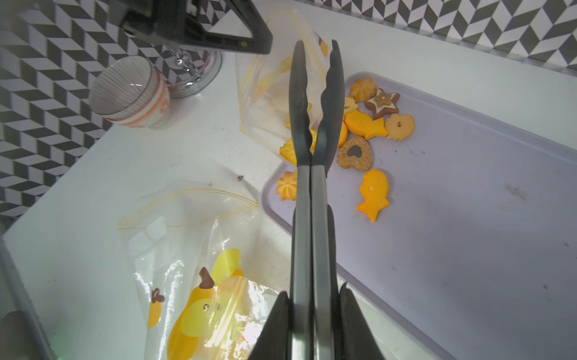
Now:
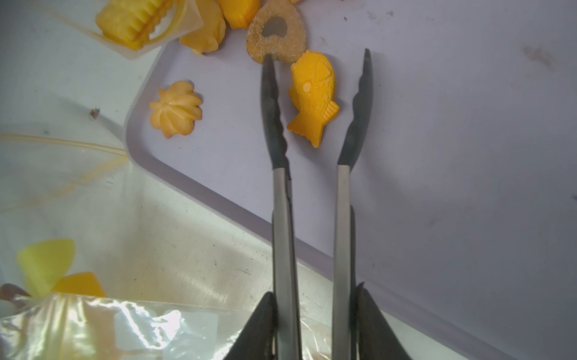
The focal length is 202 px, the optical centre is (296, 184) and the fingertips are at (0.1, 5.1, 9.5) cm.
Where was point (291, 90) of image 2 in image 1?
[361, 187]
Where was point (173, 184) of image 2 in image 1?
[284, 228]
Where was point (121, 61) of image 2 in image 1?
[262, 152]
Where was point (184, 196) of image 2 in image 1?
[290, 237]
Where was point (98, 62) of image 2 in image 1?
[247, 150]
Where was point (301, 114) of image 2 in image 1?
[366, 202]
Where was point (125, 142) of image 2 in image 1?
[260, 199]
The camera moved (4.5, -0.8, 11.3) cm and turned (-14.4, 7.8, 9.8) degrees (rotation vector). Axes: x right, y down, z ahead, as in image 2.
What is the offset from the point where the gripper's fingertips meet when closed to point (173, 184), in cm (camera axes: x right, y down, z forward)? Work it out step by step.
Match in image 1: (284, 228)
Lens distortion: small
With the camera's turn undone = (284, 228) rotated by (14.4, -7.8, -9.8) degrees = (260, 181)
Parallax in x = 260 - 173 = 87 px
Pixels from centre = 260 - 296 = -36 px
Depth = (focal length · move right - pixels from centre · move ahead) / parallax = (202 · 4.5 - (-36) · 11.3) / 87 = (909 - (-406.8)) / 87 = 1315.8 / 87 = 15.1 cm
Right of the camera = (x - centre x) · depth / focal length = (173 - 296) · 15.1 / 202 = -9.2 cm
Down from the camera = (y - centre y) · depth / focal length = (184 - 184) · 15.1 / 202 = 0.0 cm
From the fingertips = (right, down, depth) - fingertips = (-9.2, 0.0, 15.1) - (0.1, 5.1, 9.5) = (-9.3, -5.1, 5.6) cm
Between the fingers? no
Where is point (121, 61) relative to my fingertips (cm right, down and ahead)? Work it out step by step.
Match in image 1: (262, 152)
Lens distortion: small
With the camera's turn undone = (262, 152) rotated by (14.4, -7.8, -9.8) degrees = (219, 104)
Parallax in x = 219 - 121 = 98 px
Pixels from centre = 219 - 296 = -77 px
Depth = (focal length · move right - pixels from centre · move ahead) / parallax = (202 · 4.5 - (-77) · 11.3) / 98 = (909 - (-870.1)) / 98 = 1779.1 / 98 = 18.2 cm
Right of the camera ≈ -15.8 cm
Down from the camera ≈ -10.4 cm
From the fingertips = (right, down, depth) - fingertips = (-15.8, -10.4, 18.2) - (0.1, 5.1, 9.5) = (-15.9, -15.5, 8.7) cm
Between the fingers? no
